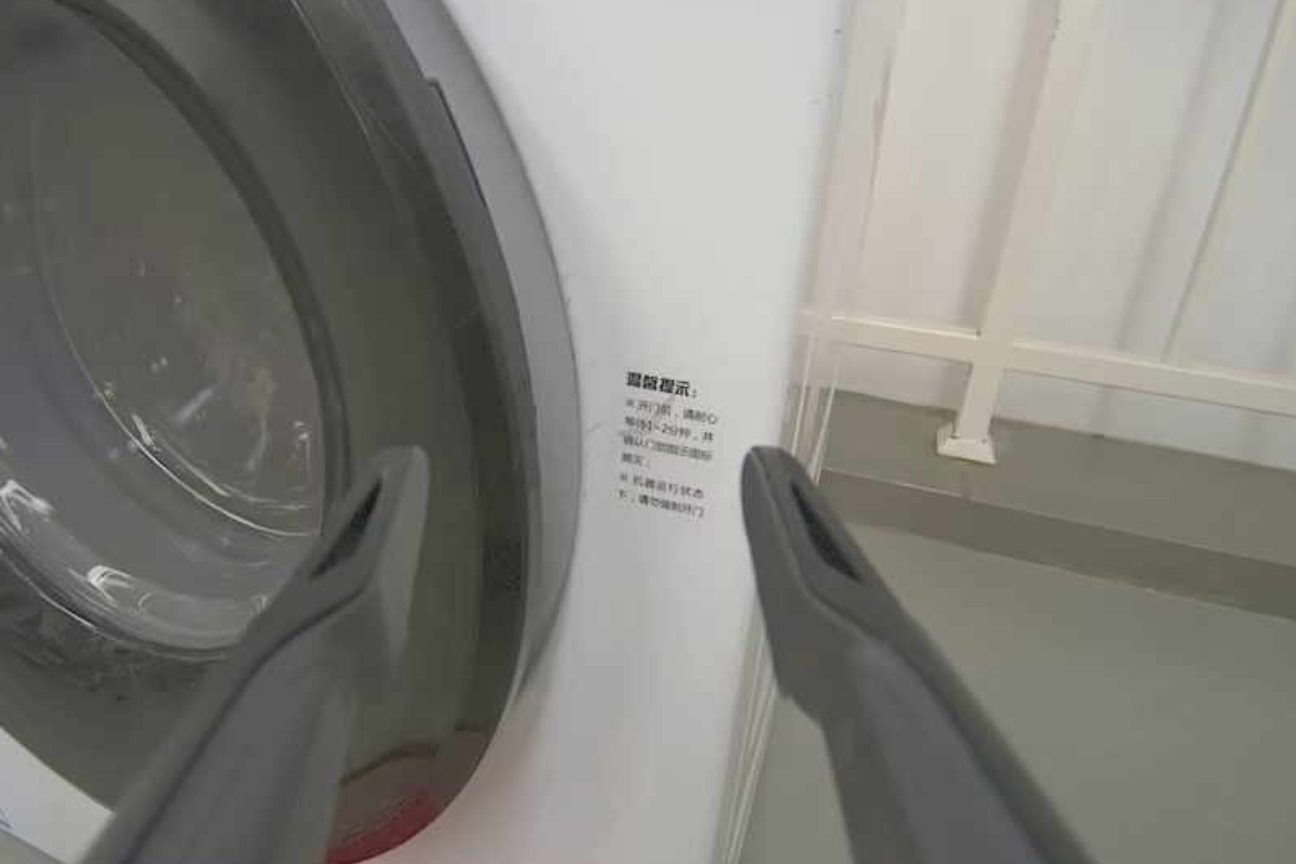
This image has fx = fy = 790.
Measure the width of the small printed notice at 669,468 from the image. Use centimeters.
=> 3.0 centimeters
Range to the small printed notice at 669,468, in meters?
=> 0.244 meters
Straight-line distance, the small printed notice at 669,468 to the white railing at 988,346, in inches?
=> 36.2 inches
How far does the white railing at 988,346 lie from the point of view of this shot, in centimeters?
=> 99.5 centimeters
